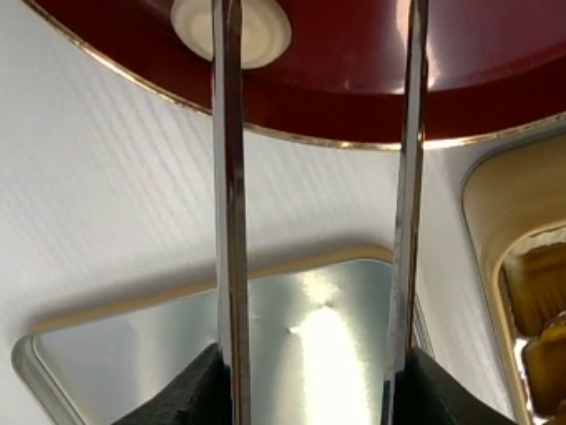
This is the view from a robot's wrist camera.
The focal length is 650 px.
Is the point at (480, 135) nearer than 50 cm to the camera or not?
yep
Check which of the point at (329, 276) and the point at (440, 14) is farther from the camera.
the point at (329, 276)
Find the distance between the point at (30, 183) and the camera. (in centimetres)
approx. 26 cm
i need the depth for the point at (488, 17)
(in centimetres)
approx. 22 cm
